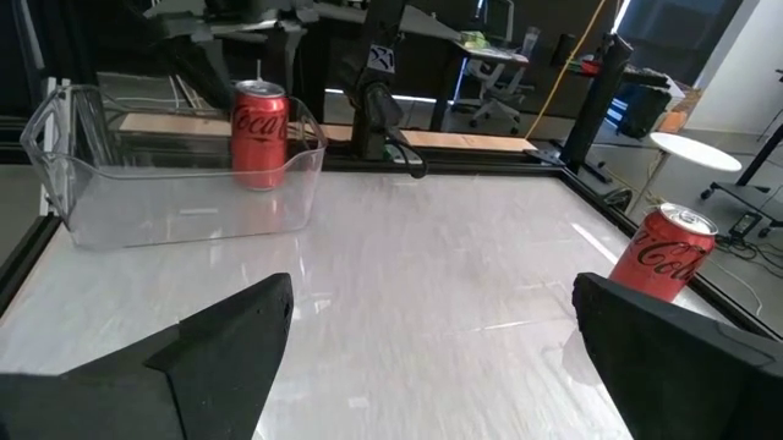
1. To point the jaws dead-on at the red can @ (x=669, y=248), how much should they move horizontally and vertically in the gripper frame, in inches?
10.1 inches to the right and 4.2 inches down
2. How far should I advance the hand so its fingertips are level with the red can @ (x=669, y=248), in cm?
About 26.0 centimetres
